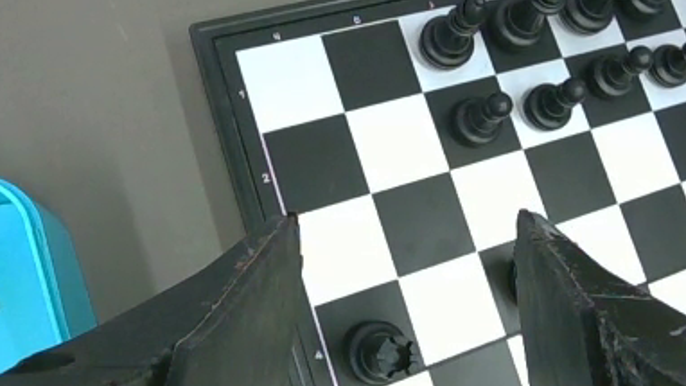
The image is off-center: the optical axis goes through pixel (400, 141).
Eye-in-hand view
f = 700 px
Estimate the black pawn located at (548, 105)'s position minus the fingertip point, component-wise along the camera axes x right, y down, z forward, in centimeters. -> 6.3, -3.5, 15.3
